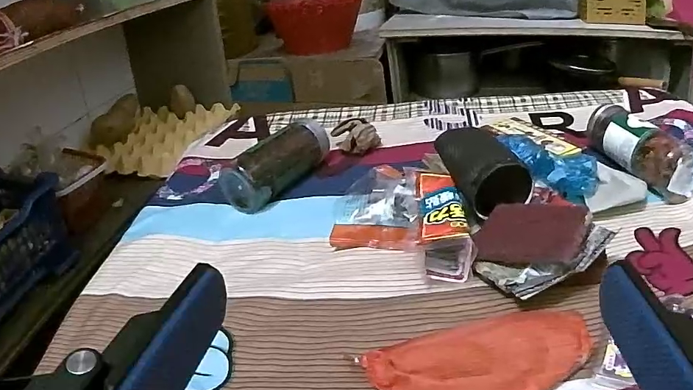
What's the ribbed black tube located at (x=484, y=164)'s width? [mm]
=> 54 mm
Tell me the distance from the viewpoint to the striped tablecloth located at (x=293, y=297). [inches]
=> 12.8 in
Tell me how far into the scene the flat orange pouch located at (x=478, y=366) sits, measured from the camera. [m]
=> 0.248 m
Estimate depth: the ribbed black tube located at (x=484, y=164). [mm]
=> 361 mm
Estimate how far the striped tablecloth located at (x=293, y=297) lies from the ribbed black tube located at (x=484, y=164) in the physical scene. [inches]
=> 7.2 in
